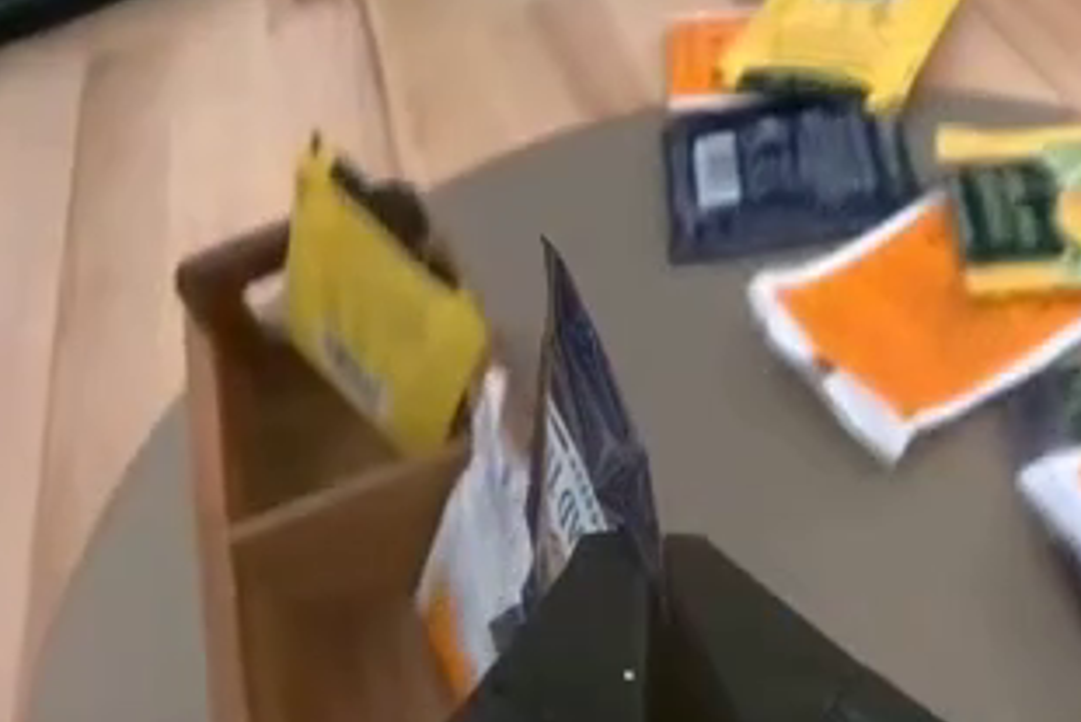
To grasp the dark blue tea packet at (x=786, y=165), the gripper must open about 7.3 centimetres.
